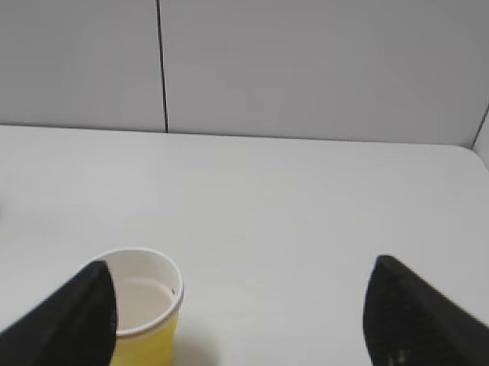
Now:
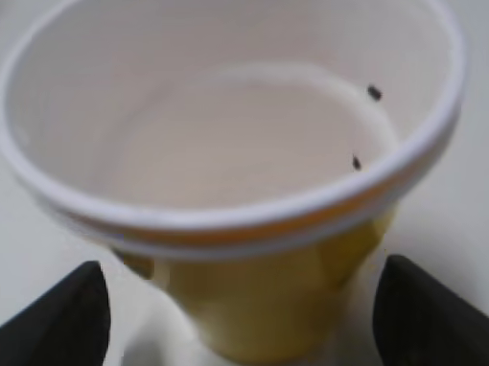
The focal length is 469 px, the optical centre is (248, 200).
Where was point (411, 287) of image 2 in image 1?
on the gripper
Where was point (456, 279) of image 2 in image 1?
[219, 353]
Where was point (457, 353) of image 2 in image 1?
on the gripper
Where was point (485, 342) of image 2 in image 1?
on the gripper
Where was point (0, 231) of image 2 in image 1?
hidden
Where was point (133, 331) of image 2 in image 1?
out of view
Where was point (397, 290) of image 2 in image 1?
on the gripper
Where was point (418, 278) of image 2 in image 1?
on the gripper
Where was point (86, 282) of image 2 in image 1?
on the gripper
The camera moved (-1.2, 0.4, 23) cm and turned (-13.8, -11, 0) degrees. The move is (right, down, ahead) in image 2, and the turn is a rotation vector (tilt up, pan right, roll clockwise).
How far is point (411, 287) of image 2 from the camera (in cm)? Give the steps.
In image 1: it moves with the camera, so can't triangulate
Depth ≈ 10.3 cm
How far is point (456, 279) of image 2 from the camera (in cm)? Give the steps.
In image 1: (219, 353)
Lens distortion: small
Without the rotation = (219, 353) rotated by (13.8, 11, 0) degrees = (309, 235)
Shift in x = 309 - 456 = -147 px
Pixels from centre = 309 - 248 = 61 px
Depth = (focal length · move right - pixels from centre · move ahead) / shift = (469 · (-1.2) - 61 · 23) / (-147) = (-562.8 - 1403) / (-147) = -1965.8 / (-147) = 13.4 cm
